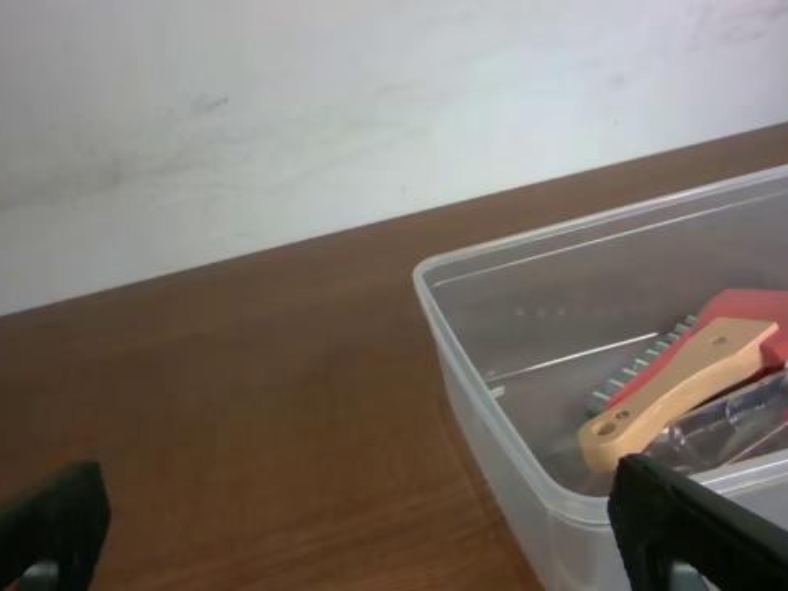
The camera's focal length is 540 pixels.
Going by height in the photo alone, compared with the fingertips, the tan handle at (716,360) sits higher.
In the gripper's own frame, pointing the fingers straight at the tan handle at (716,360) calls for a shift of 19.1 cm to the right and 8.4 cm down.
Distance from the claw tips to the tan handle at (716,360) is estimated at 27.0 cm.
